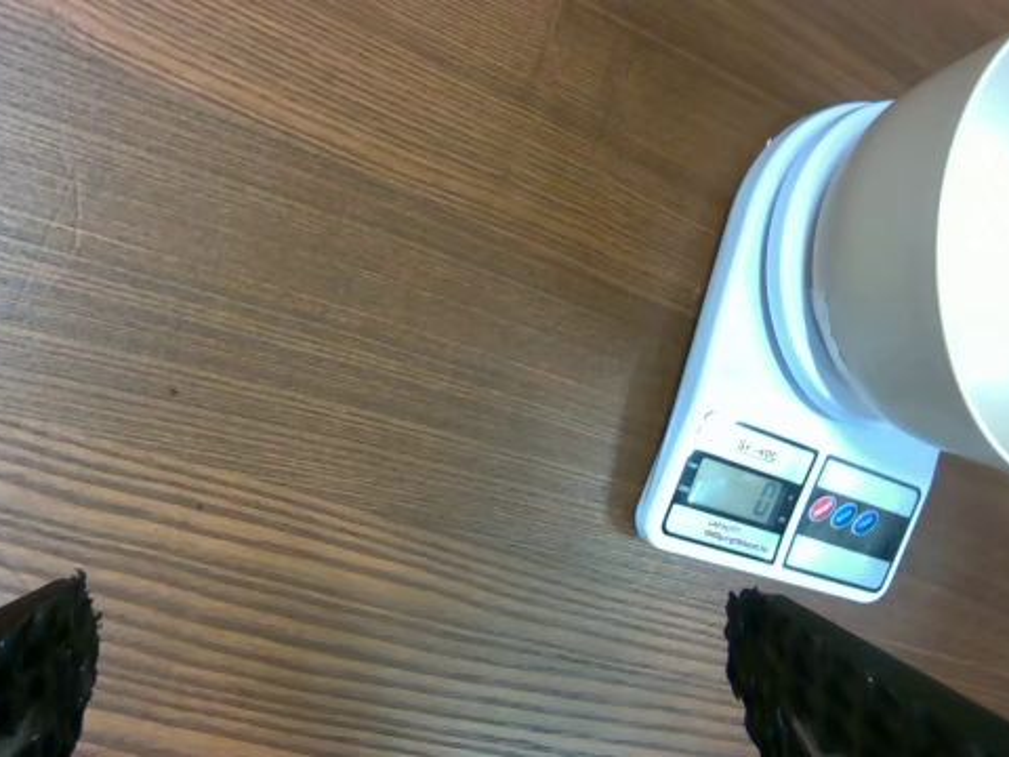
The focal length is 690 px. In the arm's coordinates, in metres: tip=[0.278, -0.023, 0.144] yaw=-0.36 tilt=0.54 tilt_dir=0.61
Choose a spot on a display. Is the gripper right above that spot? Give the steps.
Display: at (736, 493)
Where the gripper would land: (283, 463)
Gap right in the image ≈ 0.189 m
Gap up in the image ≈ -0.017 m
Image right, in the arm's axes = (cos(yaw), sin(yaw)) = (cos(-0.36), sin(-0.36)) = (0.936, -0.352)
Image up, in the arm's axes = (-sin(yaw), cos(yaw)) = (0.352, 0.936)
Move = gap right * image right + gap up * image up = 0.189 * (0.936, -0.352) + (-0.017) * (0.352, 0.936) = (0.171, -0.082) m
New position = tip + move = (0.278, -0.023) + (0.171, -0.082) = (0.449, -0.105) m
Distance to move = sqrt(0.171^2 + (-0.082)^2) = 0.190 m
Lined up (within 0.02 m)? 0.190 >= 0.02, so no
